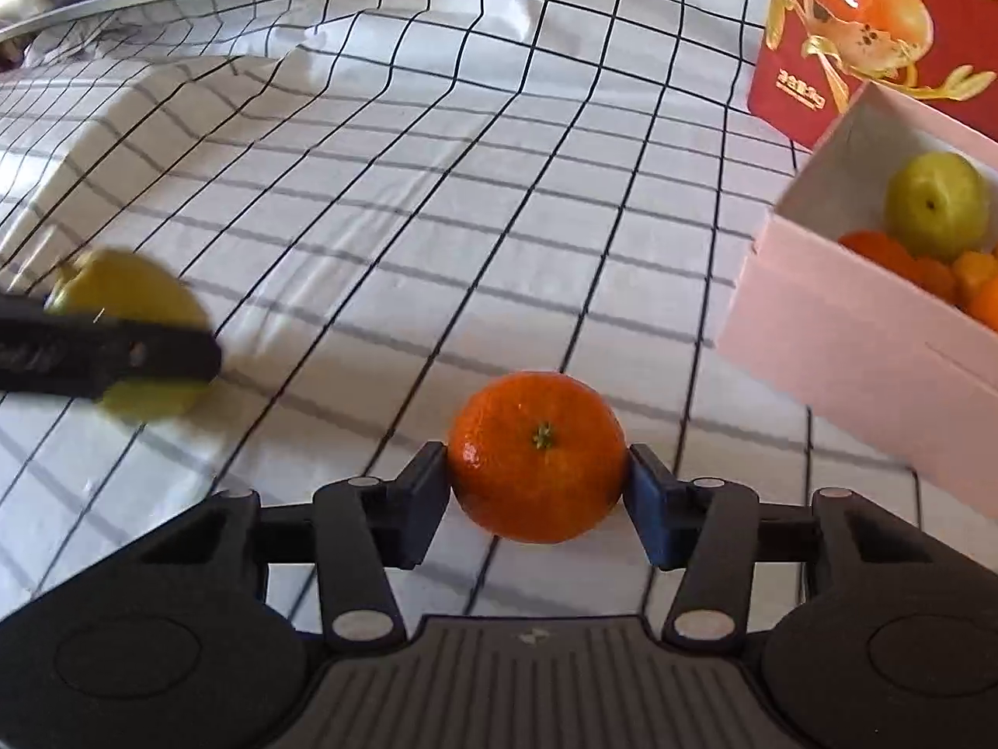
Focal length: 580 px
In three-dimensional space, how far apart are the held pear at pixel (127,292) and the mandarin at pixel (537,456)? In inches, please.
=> 5.4 in
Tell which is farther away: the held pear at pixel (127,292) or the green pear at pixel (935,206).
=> the green pear
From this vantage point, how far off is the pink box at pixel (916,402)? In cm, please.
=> 16.4 cm
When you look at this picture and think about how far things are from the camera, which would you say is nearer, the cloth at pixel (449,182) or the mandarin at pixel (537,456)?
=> the mandarin
